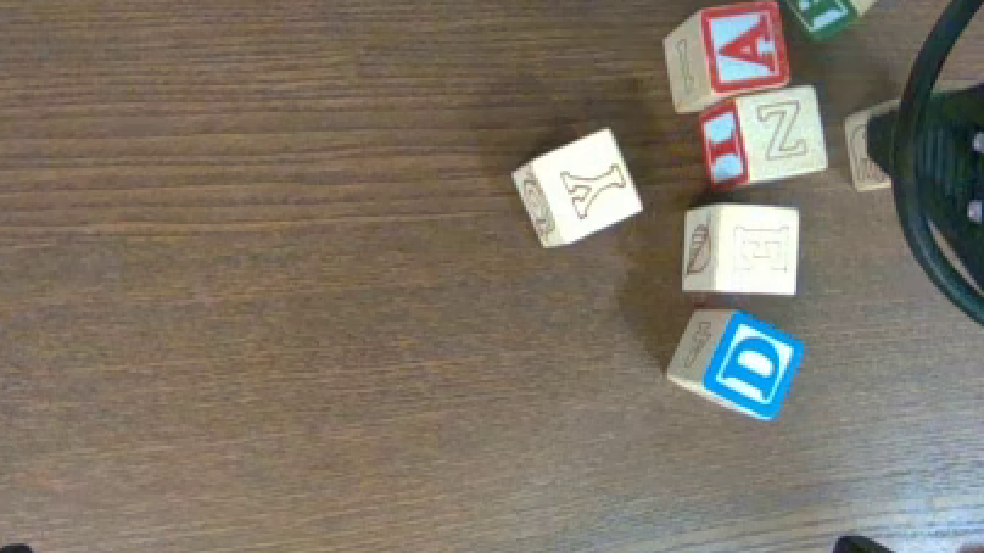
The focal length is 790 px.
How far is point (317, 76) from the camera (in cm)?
28.6
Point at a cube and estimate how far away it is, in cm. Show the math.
Pixel: (727, 59)
Opposite edges: (669, 65), (784, 46)
Size in pixels = sqrt((784 - 669)^2 + (65 - 46)^2) = 117 px
Actual size ≈ 3.9 cm
Depth = focal length * actual size / size in pixels = 790 * 3.9 / 117 = 26.3 cm
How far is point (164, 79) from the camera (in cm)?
27.9
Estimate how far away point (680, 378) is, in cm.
29.1
